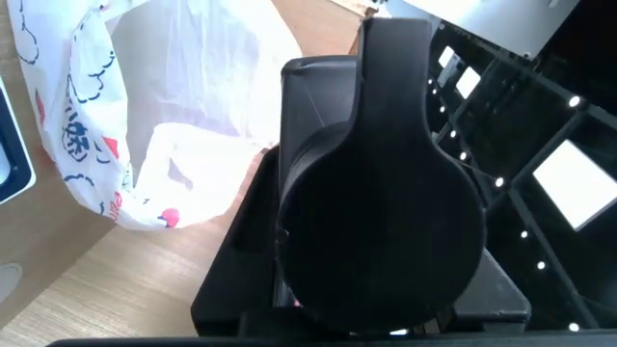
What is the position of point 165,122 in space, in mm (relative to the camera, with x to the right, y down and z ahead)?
(-186, -64, 409)

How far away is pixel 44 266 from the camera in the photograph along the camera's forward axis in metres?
0.397

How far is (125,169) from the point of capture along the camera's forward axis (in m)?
0.304

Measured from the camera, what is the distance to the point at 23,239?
34.7cm

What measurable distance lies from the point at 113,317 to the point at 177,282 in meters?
0.094

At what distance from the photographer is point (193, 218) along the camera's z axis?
381 mm

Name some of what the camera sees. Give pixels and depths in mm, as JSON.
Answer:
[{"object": "bag", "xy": [164, 116], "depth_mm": 421}]

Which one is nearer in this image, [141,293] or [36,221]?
[36,221]

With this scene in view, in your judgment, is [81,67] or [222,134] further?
[222,134]

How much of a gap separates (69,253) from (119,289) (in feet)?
0.275

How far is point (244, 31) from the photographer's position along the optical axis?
34.7 centimetres

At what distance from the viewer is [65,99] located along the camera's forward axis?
0.871ft

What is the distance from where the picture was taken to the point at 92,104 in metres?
0.261

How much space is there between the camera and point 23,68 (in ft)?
0.857

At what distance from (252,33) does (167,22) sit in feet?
0.352

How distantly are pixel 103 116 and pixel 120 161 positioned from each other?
0.161ft

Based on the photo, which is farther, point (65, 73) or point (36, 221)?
point (36, 221)

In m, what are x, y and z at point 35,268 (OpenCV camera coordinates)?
(-0.333, 0.118, 0.382)
